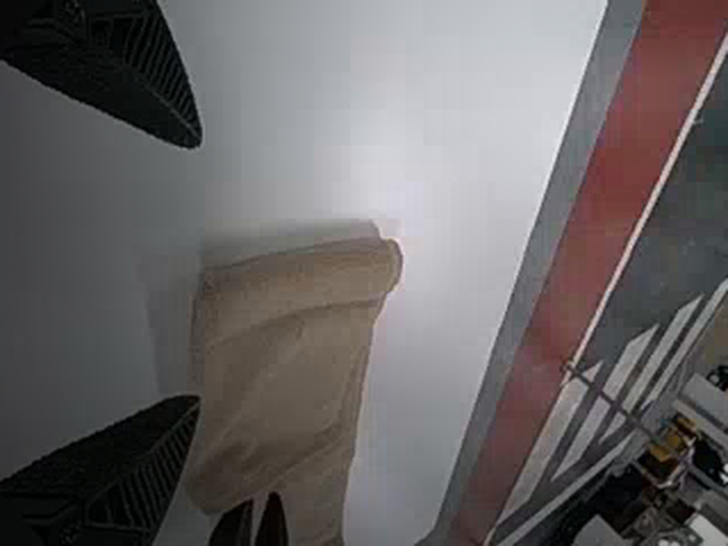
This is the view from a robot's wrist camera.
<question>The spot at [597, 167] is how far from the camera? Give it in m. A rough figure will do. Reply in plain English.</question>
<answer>The picture puts the spot at [597, 167] at a depth of 2.2 m.</answer>
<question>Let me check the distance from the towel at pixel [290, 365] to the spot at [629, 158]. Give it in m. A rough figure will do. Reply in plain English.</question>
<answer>The Euclidean distance from the towel at pixel [290, 365] to the spot at [629, 158] measures 2.4 m.</answer>
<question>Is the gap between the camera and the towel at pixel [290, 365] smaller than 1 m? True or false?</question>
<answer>true</answer>
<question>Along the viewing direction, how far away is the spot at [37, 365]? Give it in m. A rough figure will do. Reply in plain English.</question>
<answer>From the lens, the spot at [37, 365] is about 0.3 m away.</answer>
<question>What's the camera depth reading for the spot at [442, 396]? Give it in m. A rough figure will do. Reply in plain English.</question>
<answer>From the lens, the spot at [442, 396] is about 0.7 m away.</answer>
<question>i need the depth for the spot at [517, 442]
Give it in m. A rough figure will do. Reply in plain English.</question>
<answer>The depth at the spot at [517, 442] is 3.7 m.</answer>
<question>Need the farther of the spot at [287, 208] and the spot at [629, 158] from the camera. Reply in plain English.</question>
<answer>Out of the spot at [287, 208] and the spot at [629, 158], the one further from the camera is the spot at [629, 158].</answer>
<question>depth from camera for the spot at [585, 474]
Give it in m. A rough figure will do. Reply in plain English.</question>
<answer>The distance from the camera to the spot at [585, 474] is 5.9 m.</answer>
